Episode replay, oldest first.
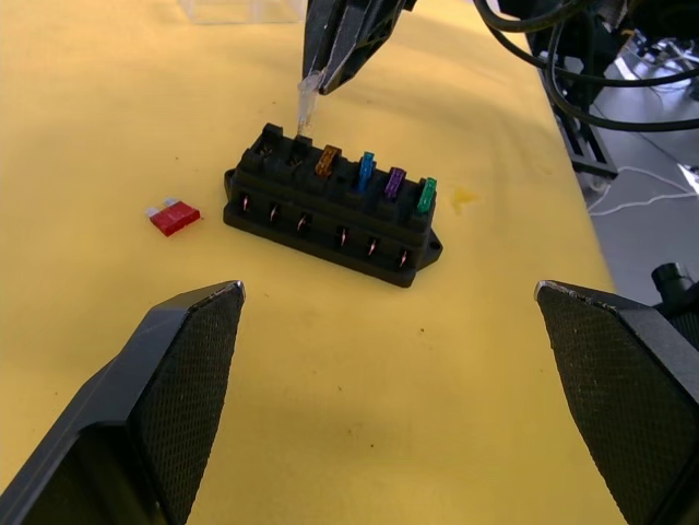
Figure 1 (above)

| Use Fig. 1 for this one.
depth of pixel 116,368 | 64mm |
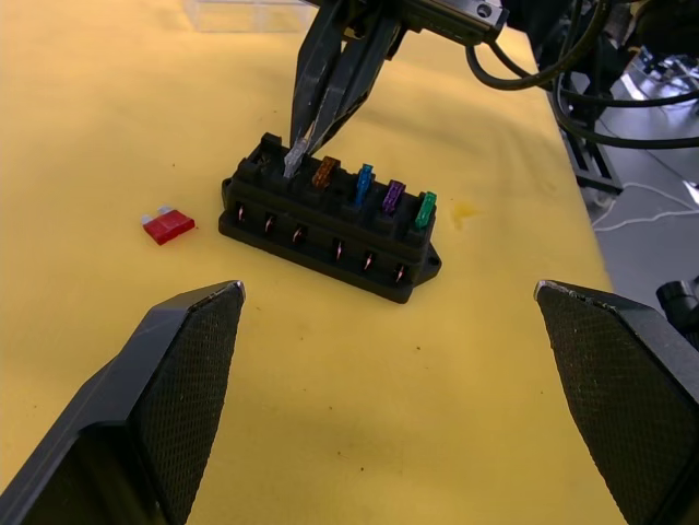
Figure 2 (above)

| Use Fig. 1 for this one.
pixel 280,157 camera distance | 198mm |
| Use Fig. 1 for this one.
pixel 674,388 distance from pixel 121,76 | 315mm |
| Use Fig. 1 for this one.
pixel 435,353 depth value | 186mm |
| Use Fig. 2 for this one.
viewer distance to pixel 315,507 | 138mm |
